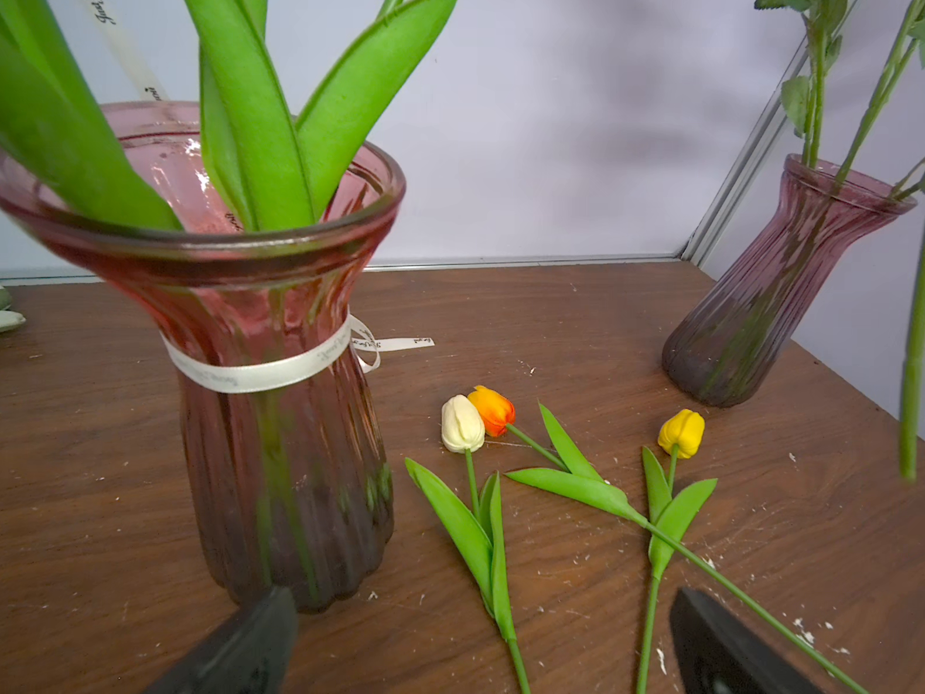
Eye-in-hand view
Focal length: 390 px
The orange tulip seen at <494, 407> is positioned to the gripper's right.
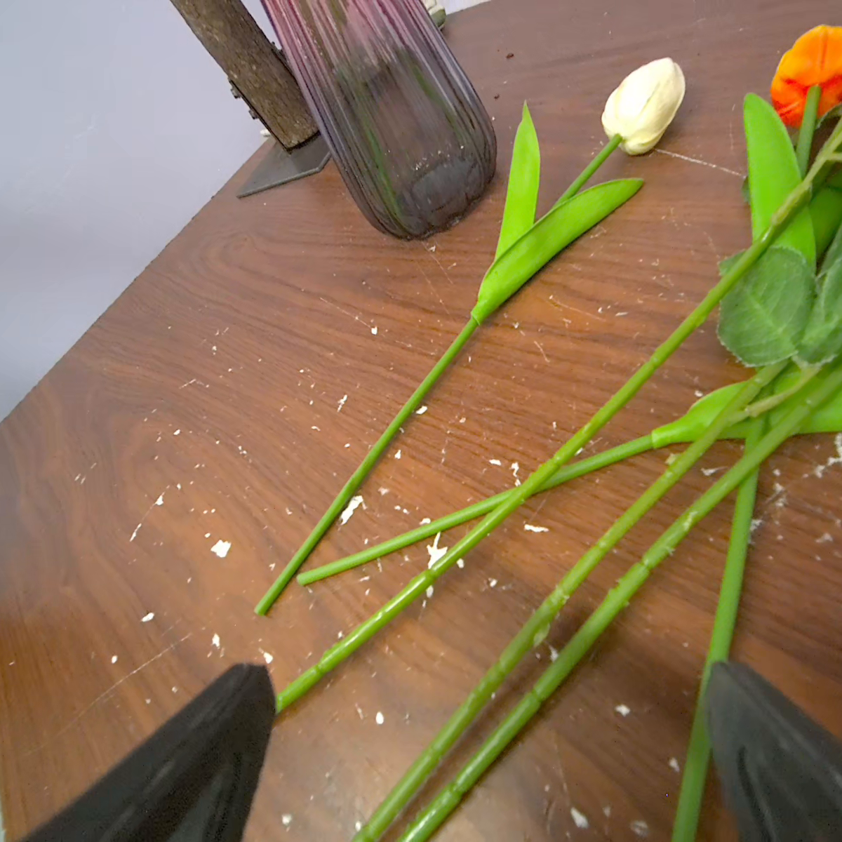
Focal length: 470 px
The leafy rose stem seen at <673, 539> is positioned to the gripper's right.
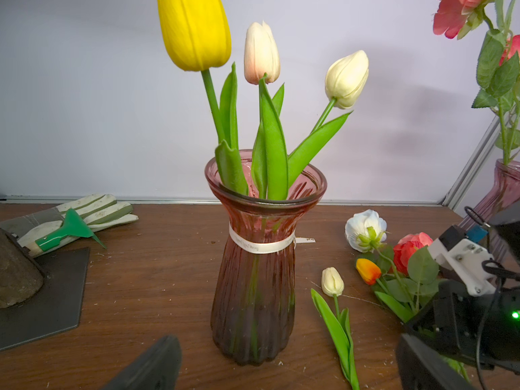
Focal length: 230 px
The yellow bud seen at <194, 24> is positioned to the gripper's left.
